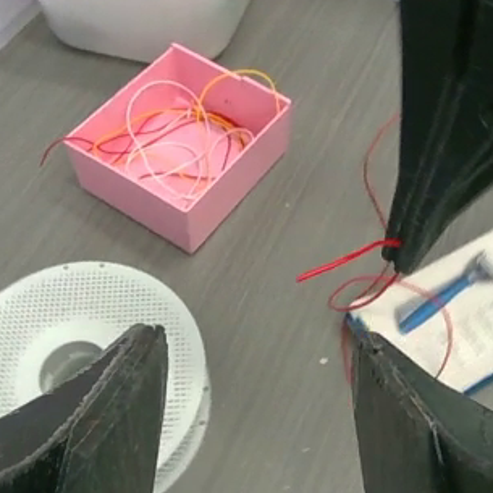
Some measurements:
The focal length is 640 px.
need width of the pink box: 6.5 inches
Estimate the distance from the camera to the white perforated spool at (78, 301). 20.2 inches
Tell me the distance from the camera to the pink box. 22.0 inches
